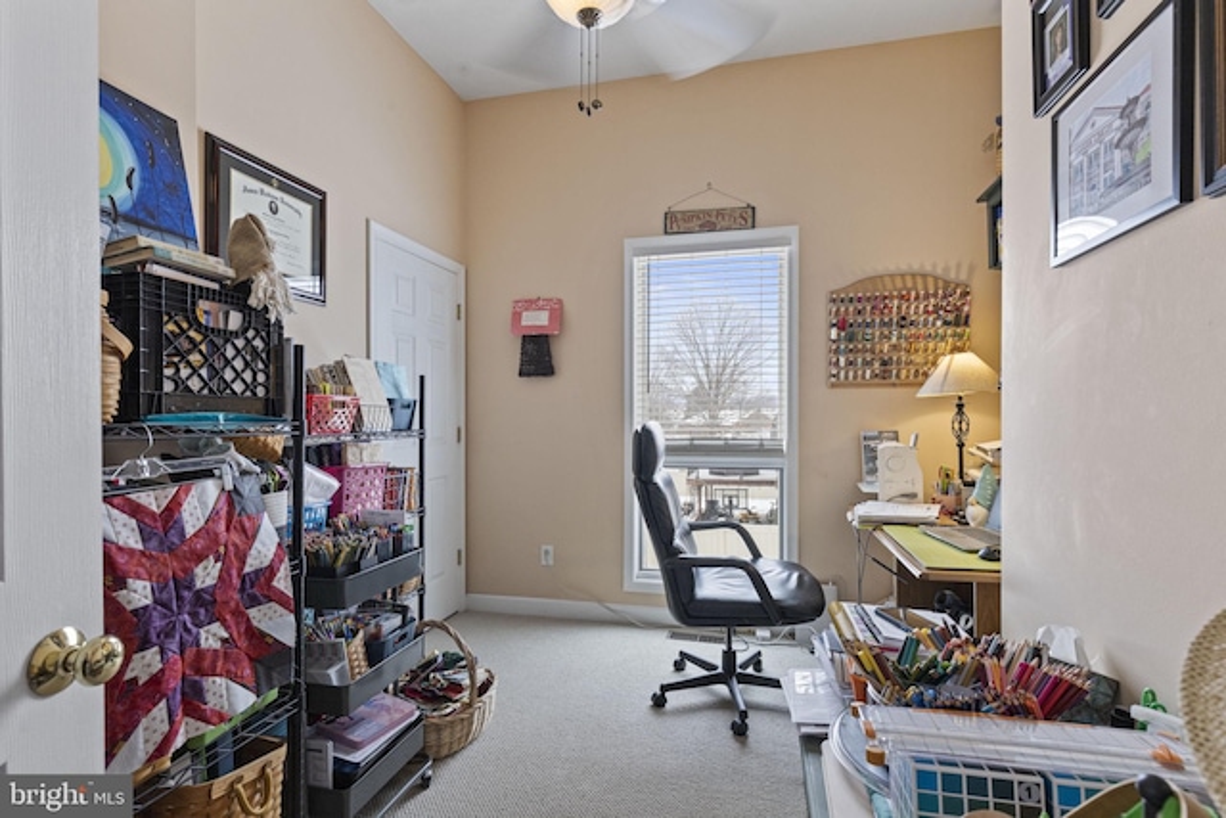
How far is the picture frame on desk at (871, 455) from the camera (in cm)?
299.8
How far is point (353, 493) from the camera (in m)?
2.12
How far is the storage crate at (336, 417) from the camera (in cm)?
184.6
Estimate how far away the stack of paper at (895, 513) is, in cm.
245.5
